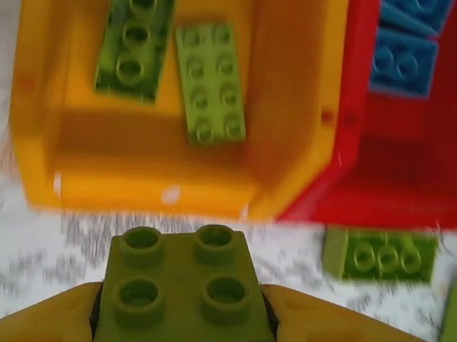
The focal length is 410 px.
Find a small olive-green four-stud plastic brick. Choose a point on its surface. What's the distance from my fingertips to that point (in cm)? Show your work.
Where the fingertips would meet: pixel (182, 306), depth ~ 9.4 cm
Small olive-green four-stud plastic brick: pixel (184, 335), depth ~ 7.0 cm
Ahead = object depth - fingertip depth = 7.0 - 9.4 = -2.4 cm
Right of the fingertips ~ 0.0 cm
Down from the fingertips ~ -0.4 cm
Straight-line distance = sqrt(ahead**2 + right**2 + down**2) = sqrt((-2.4)**2 + 0.0**2 + (-0.4)**2) = 2.4 cm
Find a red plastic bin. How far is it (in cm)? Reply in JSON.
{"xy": [430, 169], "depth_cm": 24.6}
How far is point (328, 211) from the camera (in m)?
0.205
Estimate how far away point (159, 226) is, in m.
0.232
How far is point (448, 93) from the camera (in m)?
0.238
